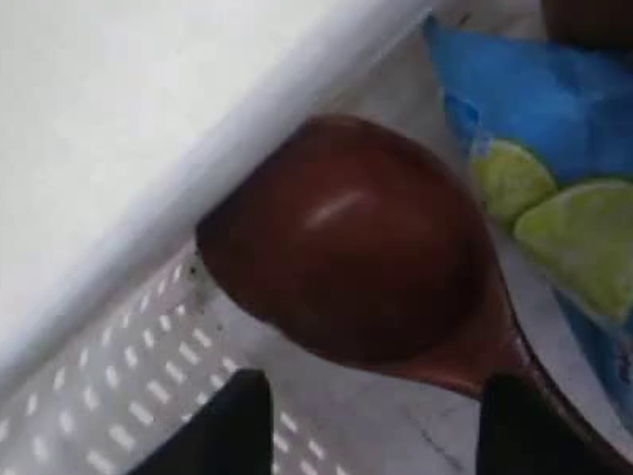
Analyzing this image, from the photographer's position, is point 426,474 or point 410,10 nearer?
point 410,10

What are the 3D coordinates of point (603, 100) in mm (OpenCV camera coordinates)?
(39, -18, 104)

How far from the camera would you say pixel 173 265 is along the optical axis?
0.585 feet

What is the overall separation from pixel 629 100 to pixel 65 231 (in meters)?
0.127

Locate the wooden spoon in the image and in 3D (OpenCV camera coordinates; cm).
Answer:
[347, 241], at (0.5, 0.1, 12.4)

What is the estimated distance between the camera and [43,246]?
182 mm

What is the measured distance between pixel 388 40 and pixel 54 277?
9.4 cm

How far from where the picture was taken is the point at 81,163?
17.4 cm

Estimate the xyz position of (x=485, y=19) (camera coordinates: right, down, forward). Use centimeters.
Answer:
(3.2, -4.2, 14.8)

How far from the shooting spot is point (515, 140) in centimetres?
11.2

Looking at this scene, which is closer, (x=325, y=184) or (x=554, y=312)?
(x=325, y=184)

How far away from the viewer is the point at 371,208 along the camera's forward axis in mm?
123

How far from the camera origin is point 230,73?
0.163m

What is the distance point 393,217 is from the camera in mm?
123

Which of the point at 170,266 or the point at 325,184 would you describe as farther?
the point at 170,266

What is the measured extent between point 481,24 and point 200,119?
0.061 meters

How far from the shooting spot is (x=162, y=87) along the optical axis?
0.543 ft
